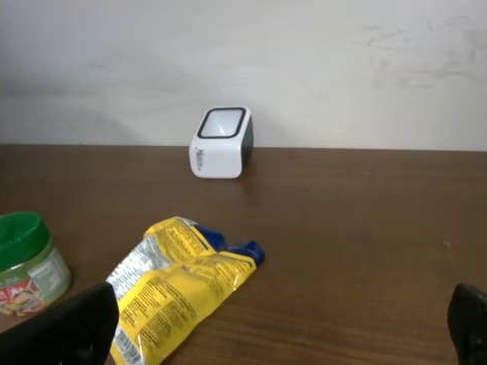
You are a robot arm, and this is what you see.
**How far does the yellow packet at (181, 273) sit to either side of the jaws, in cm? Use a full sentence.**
Lining my fingers up with the yellow packet at (181, 273) takes a sideways move of 9.6 centimeters left.

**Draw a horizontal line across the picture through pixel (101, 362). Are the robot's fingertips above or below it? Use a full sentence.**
In the picture, the robot's fingertips are above pixel (101, 362).

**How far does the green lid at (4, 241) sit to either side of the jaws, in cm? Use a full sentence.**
Lining my fingers up with the green lid at (4, 241) takes a sideways move of 25.5 centimeters left.

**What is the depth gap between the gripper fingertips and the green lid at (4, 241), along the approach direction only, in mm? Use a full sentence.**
Only counting the approach direction, the green lid at (4, 241) is forward of the fingertip plane by 178 millimeters.

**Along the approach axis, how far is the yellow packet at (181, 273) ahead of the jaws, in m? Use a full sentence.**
For the fingertips to be even with the yellow packet at (181, 273), the arm must advance 0.183 meters.

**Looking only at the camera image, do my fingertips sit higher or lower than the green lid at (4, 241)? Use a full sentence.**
In the camera image, the fingertips appear lower than the green lid at (4, 241).

